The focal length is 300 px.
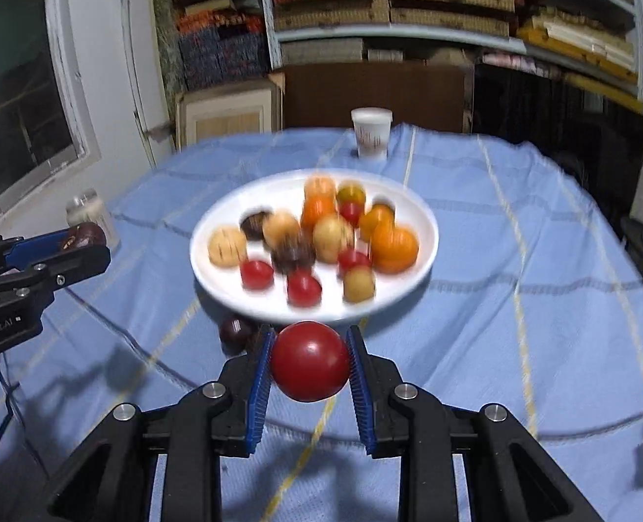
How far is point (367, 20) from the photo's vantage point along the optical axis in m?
0.981

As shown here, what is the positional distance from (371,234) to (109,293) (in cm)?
31.0

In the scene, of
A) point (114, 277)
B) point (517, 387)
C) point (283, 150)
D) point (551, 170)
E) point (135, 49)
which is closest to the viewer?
point (517, 387)

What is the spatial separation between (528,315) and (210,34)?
1799mm

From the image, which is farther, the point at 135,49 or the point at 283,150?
the point at 135,49

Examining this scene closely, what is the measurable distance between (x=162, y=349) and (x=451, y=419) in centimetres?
24.8

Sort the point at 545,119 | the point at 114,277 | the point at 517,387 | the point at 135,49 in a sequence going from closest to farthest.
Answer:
the point at 517,387 → the point at 114,277 → the point at 545,119 → the point at 135,49

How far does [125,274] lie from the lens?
0.323 meters

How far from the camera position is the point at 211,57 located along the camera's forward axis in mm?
1304

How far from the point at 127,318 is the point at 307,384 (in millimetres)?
255

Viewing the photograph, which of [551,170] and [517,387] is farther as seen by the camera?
[551,170]

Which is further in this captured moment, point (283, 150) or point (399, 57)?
point (399, 57)

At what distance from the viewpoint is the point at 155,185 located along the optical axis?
0.513 meters

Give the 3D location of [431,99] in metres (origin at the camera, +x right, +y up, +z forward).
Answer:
(0.479, 0.694, 1.115)

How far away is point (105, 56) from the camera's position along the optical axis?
90.5cm

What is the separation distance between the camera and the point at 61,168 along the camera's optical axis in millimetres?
949

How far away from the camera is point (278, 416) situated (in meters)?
0.191

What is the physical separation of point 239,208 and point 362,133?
26.6 centimetres

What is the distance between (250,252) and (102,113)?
4.500 ft

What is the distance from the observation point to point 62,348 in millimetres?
230

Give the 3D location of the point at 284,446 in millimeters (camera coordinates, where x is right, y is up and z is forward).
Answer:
(-23, -123, 172)

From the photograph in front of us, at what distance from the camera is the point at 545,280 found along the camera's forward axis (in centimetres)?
26.1

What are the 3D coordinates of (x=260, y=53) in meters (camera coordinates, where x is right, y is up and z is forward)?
(-0.300, 1.055, 1.250)
